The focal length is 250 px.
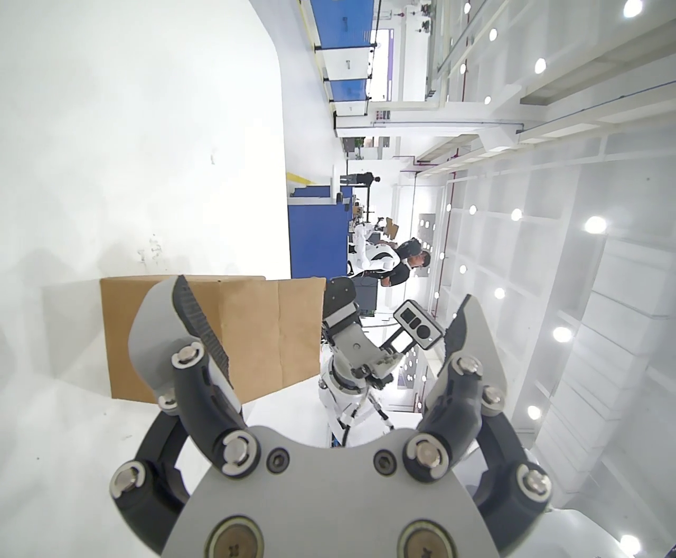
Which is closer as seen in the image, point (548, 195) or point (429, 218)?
point (548, 195)

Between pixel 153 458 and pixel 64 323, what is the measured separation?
0.369ft

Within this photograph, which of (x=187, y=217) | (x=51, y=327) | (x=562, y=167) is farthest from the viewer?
(x=562, y=167)

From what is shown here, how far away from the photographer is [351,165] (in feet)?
21.66

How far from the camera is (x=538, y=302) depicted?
4.49 metres

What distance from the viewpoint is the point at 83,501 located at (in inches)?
5.19

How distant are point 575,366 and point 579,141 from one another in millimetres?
3688

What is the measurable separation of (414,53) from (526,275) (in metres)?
5.18

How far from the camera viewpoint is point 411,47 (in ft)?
16.75

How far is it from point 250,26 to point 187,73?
21.0cm

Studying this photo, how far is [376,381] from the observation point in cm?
30.6

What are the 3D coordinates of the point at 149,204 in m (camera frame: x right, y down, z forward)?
(-0.137, -0.062, 0.187)

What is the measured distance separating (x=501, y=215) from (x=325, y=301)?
20.720 feet

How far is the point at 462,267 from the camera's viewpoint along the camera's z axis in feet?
21.07

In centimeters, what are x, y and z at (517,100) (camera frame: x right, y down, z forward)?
(341.0, -334.8, 428.2)

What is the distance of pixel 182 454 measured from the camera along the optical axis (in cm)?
22.7

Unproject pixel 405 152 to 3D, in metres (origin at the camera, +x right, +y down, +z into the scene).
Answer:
(1.991, -3.441, 6.446)

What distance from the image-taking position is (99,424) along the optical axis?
14.8 centimetres

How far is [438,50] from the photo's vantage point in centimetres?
491.2

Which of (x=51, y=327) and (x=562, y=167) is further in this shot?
(x=562, y=167)

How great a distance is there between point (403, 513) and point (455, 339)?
0.07 m

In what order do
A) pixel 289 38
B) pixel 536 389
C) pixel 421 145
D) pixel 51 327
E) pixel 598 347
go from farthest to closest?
pixel 421 145
pixel 536 389
pixel 598 347
pixel 289 38
pixel 51 327

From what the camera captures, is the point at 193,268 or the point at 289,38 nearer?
the point at 193,268
